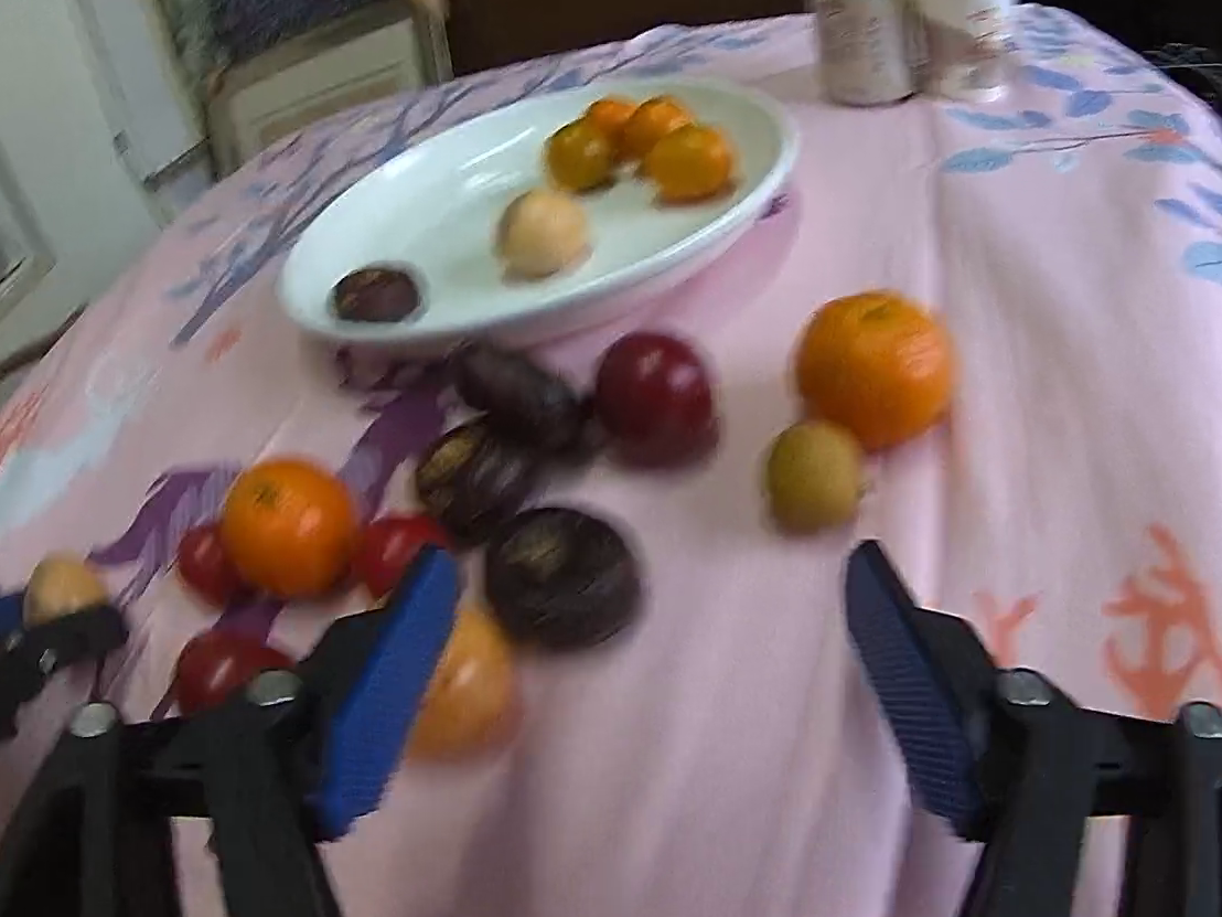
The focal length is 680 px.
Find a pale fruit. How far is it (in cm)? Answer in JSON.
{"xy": [816, 459], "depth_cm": 16.7}
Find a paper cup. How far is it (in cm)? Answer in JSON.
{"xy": [957, 0], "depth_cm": 31.7}
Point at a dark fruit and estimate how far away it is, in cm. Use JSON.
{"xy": [559, 573], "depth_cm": 15.9}
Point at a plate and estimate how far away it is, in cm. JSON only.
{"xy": [425, 214], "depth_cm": 37.4}
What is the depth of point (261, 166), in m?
0.618
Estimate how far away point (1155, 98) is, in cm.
30.4
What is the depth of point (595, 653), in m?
0.161
